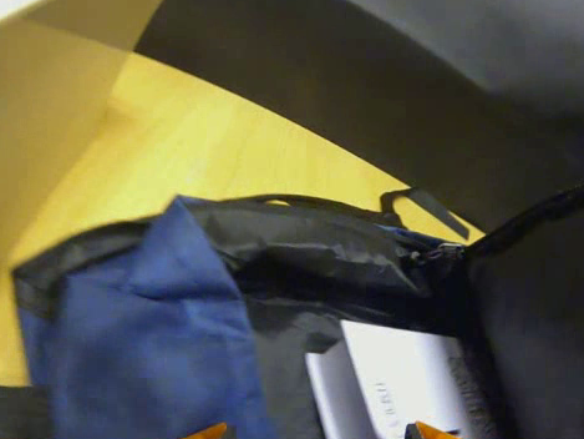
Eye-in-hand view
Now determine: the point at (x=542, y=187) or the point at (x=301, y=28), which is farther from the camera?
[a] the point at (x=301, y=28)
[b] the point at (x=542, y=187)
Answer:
[b] the point at (x=542, y=187)
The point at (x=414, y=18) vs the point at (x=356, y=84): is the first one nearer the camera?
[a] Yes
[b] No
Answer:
[a] Yes
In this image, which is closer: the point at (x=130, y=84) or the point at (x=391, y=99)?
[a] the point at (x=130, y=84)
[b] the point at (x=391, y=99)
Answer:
[a] the point at (x=130, y=84)
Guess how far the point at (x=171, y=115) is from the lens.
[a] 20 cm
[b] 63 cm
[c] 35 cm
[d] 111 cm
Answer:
[c] 35 cm
